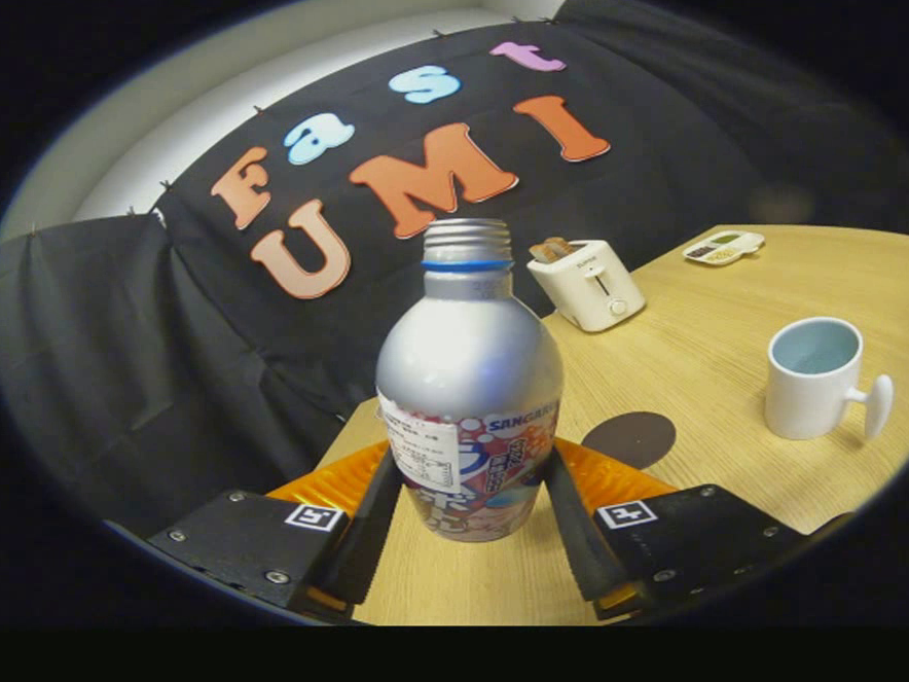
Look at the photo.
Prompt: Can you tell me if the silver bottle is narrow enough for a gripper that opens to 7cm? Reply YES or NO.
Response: YES.

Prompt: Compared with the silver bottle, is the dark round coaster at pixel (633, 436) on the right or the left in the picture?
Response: Right.

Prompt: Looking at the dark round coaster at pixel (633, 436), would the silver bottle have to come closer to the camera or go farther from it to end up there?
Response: Farther.

